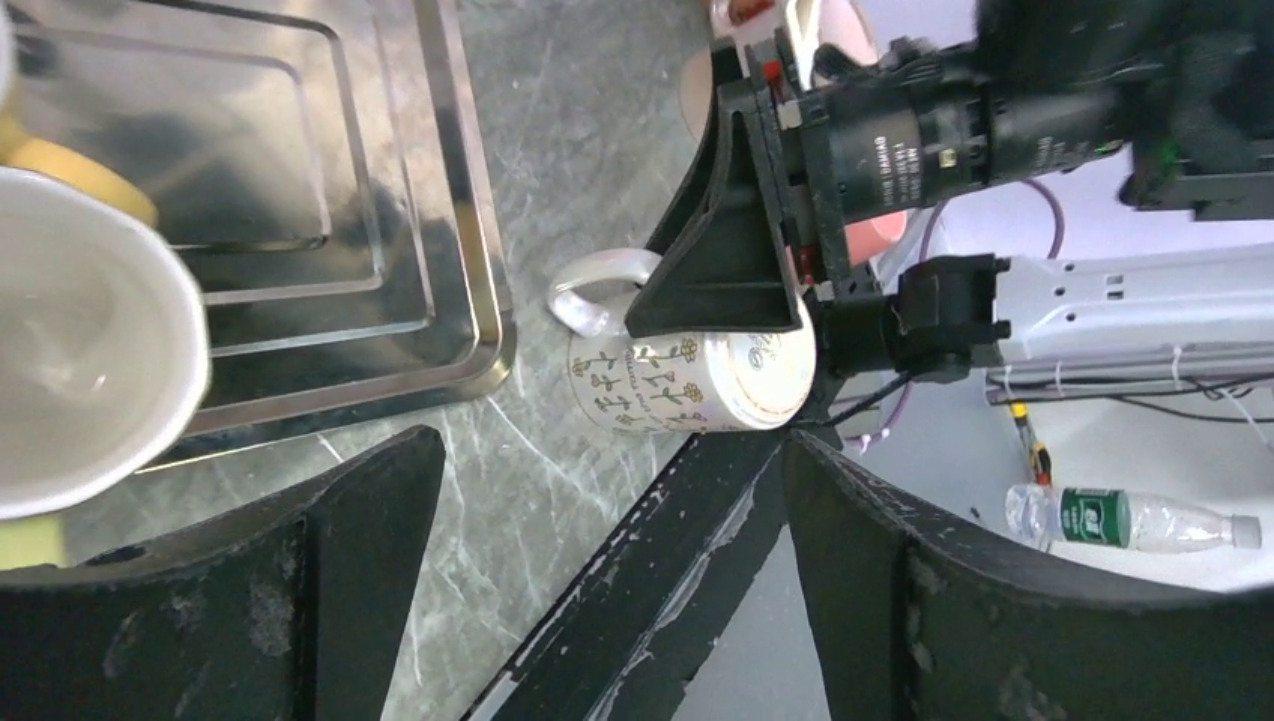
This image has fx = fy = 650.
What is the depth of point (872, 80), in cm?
23.8
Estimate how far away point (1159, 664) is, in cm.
4.6
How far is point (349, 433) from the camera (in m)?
0.31
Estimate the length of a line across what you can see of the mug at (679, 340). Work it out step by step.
Actual span ≈ 13.6 cm
Endpoints: (572, 338), (815, 344)
Span in pixels = sqrt((815 - 572)^2 + (344 - 338)^2) = 243 px
